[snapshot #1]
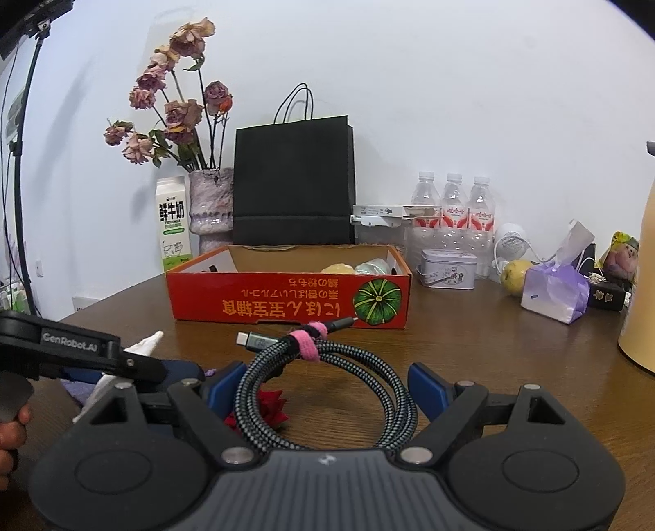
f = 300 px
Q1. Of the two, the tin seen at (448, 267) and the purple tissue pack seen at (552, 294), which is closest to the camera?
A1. purple tissue pack

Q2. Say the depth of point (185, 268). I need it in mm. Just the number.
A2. 422

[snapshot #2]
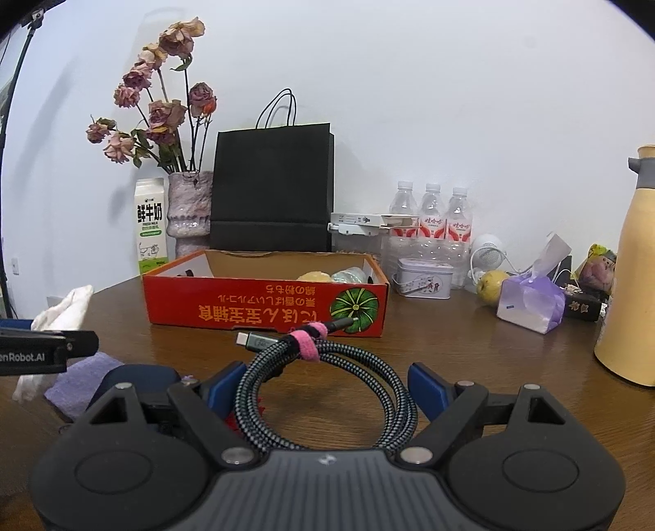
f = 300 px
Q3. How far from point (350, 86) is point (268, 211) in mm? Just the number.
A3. 360

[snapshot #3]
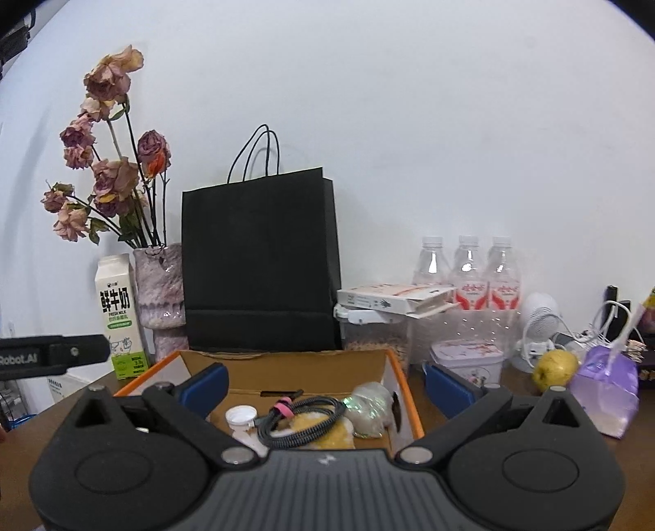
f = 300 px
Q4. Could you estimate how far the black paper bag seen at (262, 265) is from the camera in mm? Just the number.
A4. 433

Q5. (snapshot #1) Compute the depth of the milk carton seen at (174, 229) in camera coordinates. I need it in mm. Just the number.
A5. 610

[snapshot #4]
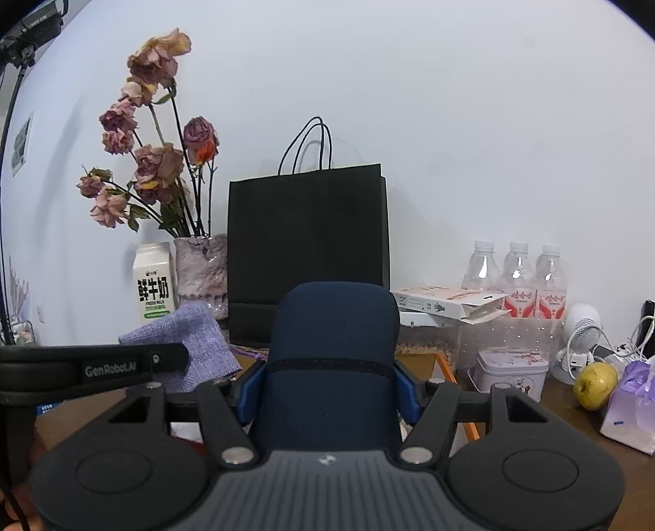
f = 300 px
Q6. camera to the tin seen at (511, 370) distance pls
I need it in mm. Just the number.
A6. 347

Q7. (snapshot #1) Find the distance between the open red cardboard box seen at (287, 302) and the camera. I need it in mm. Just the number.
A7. 372

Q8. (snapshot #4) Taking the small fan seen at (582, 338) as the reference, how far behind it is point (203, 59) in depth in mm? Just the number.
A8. 167

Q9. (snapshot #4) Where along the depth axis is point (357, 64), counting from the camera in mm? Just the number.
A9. 446

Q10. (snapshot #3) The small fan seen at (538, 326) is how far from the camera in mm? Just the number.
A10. 409

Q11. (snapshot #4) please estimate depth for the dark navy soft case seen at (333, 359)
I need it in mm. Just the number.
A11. 125

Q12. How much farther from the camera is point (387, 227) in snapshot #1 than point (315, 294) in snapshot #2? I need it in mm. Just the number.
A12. 199

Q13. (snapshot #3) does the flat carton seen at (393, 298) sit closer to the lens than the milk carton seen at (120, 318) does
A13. Yes.

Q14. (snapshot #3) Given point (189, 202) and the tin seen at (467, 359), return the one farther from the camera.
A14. point (189, 202)

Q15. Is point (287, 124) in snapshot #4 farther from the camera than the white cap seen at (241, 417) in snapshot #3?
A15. Yes.

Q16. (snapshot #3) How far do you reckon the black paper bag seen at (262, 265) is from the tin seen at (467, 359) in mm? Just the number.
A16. 318

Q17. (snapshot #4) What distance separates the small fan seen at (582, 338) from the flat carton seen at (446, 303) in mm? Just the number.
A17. 269

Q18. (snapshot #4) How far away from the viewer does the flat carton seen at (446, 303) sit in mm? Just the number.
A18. 361

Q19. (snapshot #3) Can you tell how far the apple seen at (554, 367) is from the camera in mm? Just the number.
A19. 319

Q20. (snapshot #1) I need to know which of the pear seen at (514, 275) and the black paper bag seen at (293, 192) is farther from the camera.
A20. black paper bag

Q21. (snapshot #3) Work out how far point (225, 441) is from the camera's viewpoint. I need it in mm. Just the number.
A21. 61

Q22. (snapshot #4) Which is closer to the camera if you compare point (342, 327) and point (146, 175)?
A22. point (342, 327)

